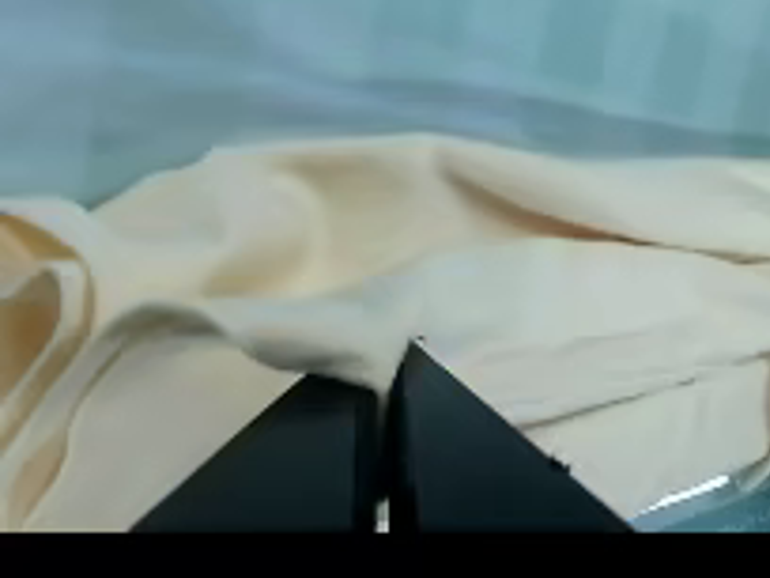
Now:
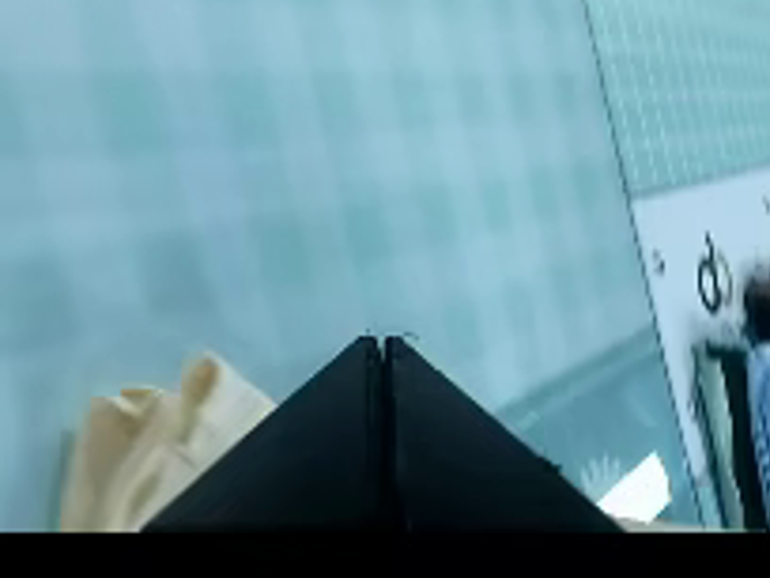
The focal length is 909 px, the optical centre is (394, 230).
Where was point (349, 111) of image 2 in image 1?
out of view
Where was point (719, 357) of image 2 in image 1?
out of view
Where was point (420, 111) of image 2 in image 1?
out of view
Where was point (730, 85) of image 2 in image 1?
out of view
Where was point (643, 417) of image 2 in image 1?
out of view
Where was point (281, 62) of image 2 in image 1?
out of view
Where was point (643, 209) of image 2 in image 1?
out of view
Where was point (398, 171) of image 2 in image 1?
out of view
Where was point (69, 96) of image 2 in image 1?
[739, 67]
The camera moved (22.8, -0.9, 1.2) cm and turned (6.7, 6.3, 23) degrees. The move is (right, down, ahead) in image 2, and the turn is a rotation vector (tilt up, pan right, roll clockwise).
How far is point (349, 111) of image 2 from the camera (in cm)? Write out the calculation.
In image 1: out of view, so can't triangulate
Depth by eye ≈ 57.1 cm
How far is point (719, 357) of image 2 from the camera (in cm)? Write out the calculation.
In image 1: out of view, so can't triangulate
Depth by eye ≈ 96.2 cm
